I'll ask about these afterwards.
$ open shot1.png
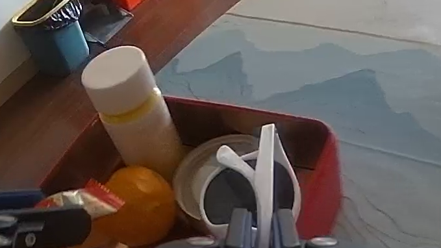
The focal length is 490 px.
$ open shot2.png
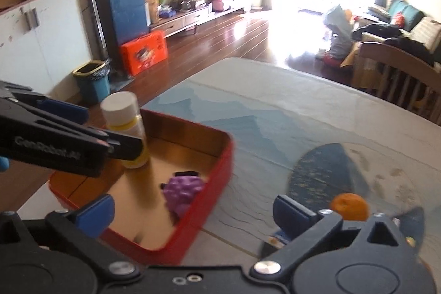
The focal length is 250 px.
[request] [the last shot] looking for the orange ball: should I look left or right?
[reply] right
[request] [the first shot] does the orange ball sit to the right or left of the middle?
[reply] left
